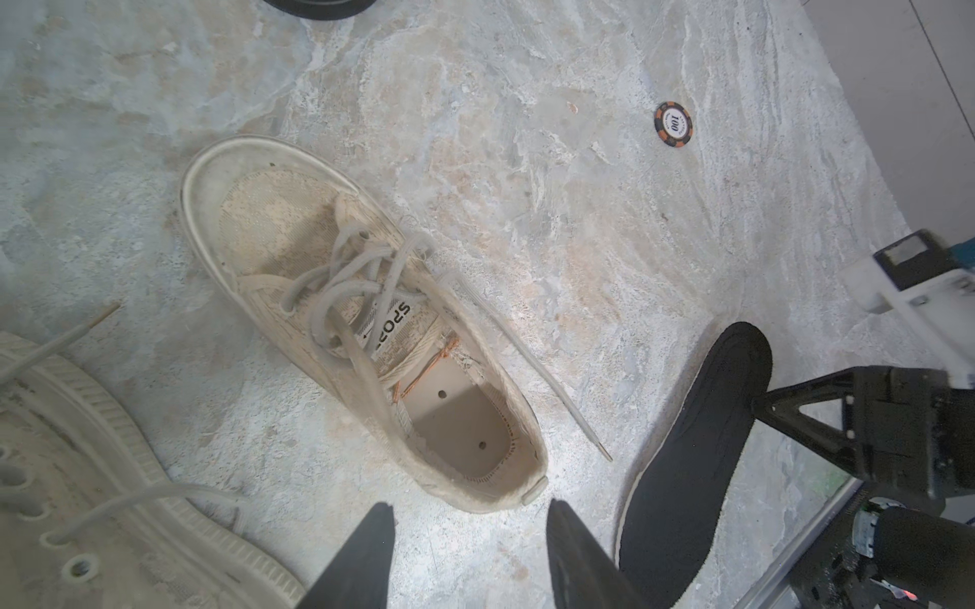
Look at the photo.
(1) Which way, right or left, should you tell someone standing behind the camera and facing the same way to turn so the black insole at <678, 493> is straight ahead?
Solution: right
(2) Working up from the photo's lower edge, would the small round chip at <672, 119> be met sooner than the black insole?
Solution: no
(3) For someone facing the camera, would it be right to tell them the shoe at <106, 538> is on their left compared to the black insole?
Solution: no
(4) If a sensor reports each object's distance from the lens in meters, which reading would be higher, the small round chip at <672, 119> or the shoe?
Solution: the small round chip
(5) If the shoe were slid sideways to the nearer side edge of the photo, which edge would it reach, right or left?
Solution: left
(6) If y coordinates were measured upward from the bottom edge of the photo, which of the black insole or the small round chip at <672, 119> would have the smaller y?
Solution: the black insole
